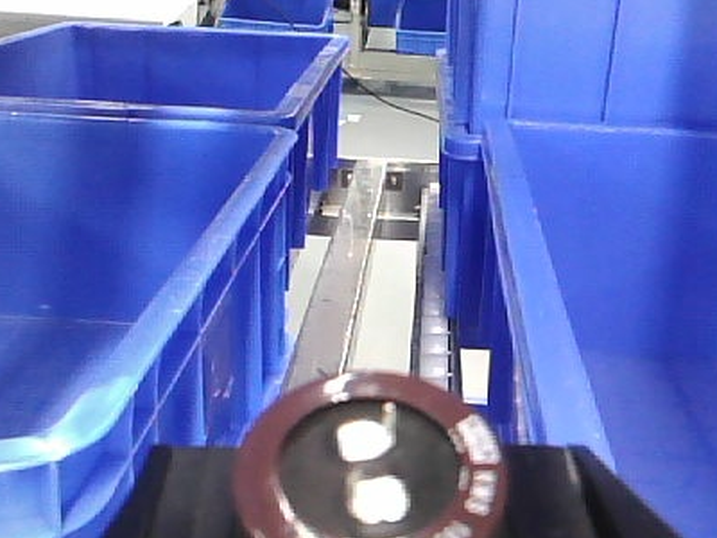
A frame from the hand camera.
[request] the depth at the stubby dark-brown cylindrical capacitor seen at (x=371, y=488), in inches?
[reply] Roughly 3.6 in.
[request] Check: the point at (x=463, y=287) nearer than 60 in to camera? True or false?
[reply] true
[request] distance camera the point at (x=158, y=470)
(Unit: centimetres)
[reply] Around 10.4 cm.
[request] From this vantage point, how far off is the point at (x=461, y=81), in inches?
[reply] The depth is 24.8 in.
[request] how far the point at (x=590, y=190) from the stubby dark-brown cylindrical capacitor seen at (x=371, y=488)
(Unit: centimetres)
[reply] roughly 51.5 cm
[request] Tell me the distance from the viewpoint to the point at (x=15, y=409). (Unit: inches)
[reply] The point at (x=15, y=409) sits about 21.6 in away.
